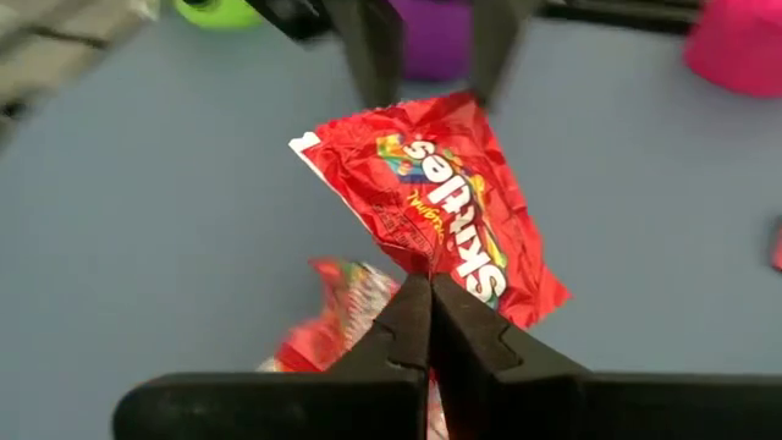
The estimated length of the red candy packet at <408, 158> is 0.10 m.
